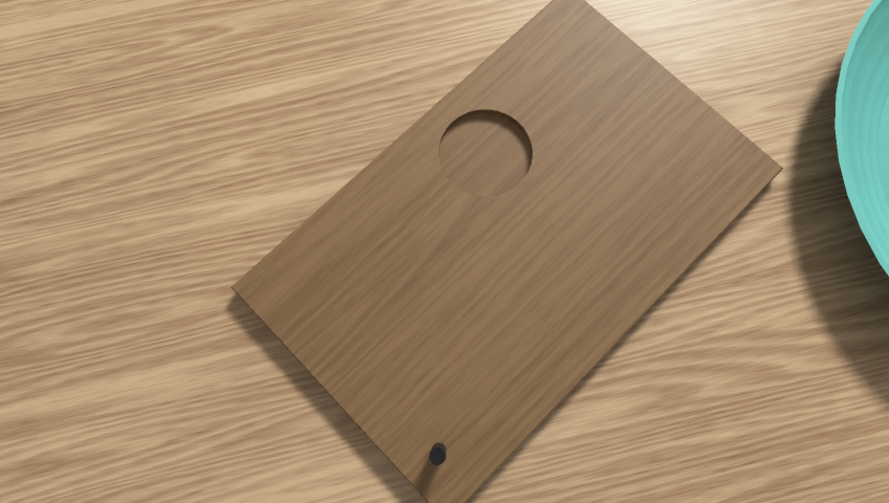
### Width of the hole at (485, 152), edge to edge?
39 mm

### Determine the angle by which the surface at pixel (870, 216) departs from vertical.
52°

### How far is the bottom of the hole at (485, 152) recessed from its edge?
4 mm

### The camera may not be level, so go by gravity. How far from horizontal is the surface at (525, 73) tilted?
0°

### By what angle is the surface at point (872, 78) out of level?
34°

